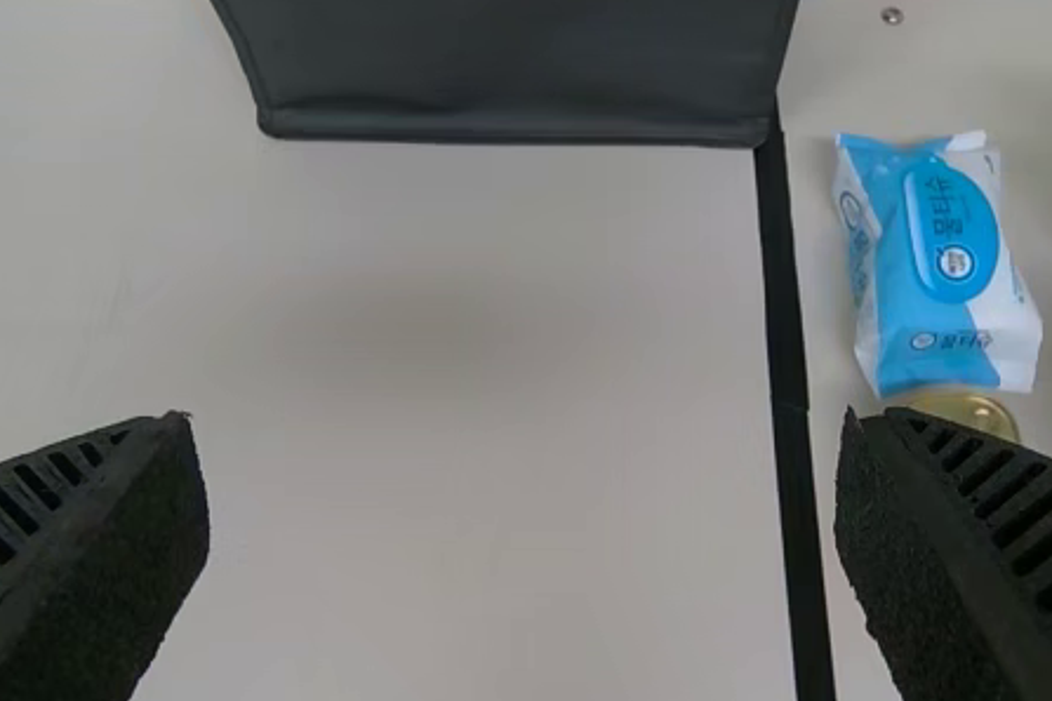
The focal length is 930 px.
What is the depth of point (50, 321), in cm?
48.8
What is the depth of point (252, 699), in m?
0.41
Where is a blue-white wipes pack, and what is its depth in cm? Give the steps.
Position in the image: (949, 318)
Endpoints: (850, 275), (1008, 252)
Apparent size = √((1008 − 850)² + (275 − 252)²) = 160 px
True size ≈ 7.7 cm
Depth = focal length × true size / apparent size = 930 × 7.7 / 160 = 44.8 cm
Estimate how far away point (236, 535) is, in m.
0.44
